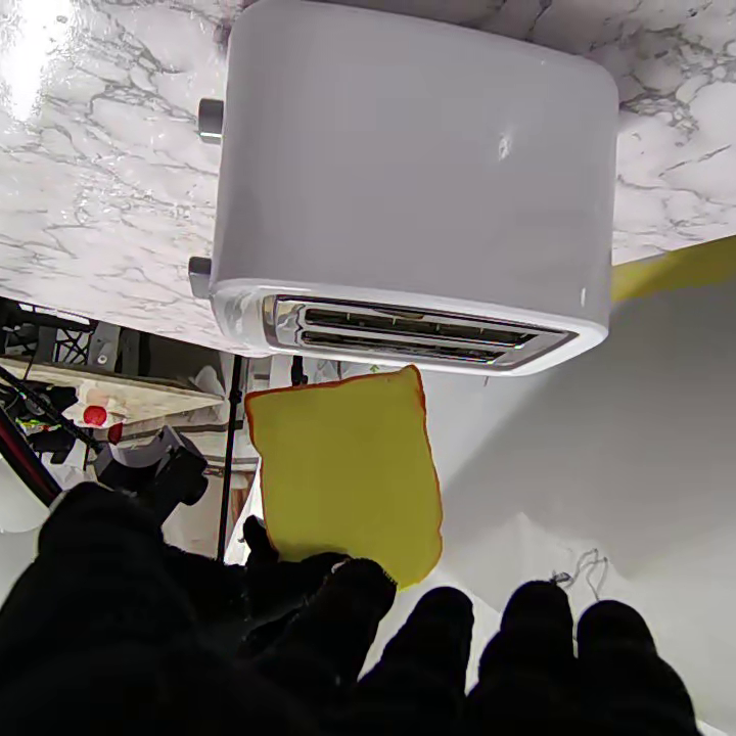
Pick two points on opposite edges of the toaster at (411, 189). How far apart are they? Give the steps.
Physical span ≈ 20.9 cm
Endpoints: (219, 169), (613, 211)
Apparent span = sqrt((613 - 219)^2 + (211 - 169)^2) = 396 px
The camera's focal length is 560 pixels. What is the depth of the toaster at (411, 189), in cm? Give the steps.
Depth = focal length * physical span / apparent span = 560 * 20.9 / 396 = 29.6 cm
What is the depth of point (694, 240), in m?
0.523
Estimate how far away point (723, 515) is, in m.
0.627
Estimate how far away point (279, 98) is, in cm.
27.1
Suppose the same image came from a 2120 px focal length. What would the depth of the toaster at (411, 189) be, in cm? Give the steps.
Depth = focal length * physical span / apparent span = 2120 * 20.9 / 396 = 111.9 cm
